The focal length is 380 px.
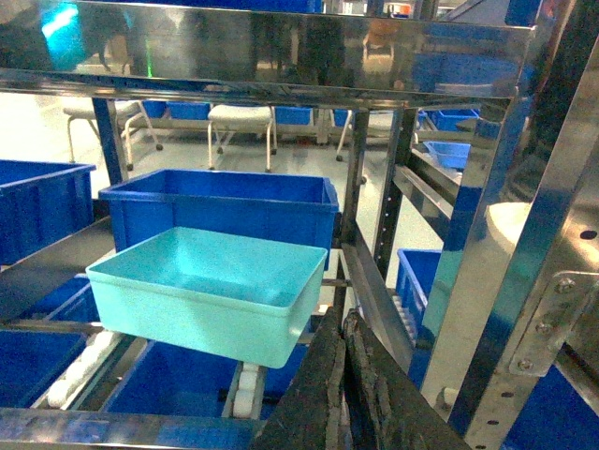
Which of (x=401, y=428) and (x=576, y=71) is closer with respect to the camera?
(x=401, y=428)

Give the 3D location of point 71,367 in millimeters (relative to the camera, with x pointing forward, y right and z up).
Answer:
(507, -322, -182)

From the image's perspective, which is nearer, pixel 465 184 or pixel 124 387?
pixel 465 184

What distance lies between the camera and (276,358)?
52.1 cm

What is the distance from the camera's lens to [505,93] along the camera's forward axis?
22.1cm

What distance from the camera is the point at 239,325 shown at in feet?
1.69

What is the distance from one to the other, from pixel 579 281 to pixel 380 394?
0.33 meters

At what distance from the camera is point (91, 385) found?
1.661ft

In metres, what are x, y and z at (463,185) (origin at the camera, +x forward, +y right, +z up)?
(0.285, 0.118, 0.037)

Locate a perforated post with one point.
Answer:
(524, 280)

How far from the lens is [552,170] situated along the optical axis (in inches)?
9.89

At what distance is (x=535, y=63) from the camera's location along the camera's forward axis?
0.700 feet

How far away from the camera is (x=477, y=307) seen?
308 mm

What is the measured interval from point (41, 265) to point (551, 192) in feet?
2.84

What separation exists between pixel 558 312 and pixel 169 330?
1.586 feet

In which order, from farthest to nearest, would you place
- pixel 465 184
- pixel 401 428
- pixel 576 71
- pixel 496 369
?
1. pixel 496 369
2. pixel 465 184
3. pixel 576 71
4. pixel 401 428

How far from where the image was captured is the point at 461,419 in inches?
16.16

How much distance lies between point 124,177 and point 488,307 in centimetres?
103.9
